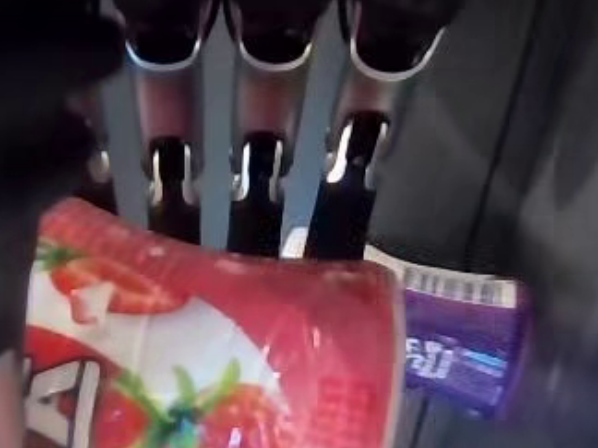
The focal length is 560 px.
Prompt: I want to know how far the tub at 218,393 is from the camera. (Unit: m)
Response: Relative to the camera, the tub at 218,393 sits at a depth of 0.084 m.

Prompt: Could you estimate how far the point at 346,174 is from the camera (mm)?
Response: The distance between the lens and the point at 346,174 is 132 mm.

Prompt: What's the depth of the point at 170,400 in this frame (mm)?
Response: From the lens, the point at 170,400 is about 83 mm away.

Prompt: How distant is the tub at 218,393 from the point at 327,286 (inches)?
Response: Measured point to point, the point at 327,286 and the tub at 218,393 are 1.0 in apart.

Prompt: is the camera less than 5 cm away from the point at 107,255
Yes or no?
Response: No

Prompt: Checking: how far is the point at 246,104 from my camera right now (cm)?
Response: Measured from the camera, the point at 246,104 is 13.3 cm away.

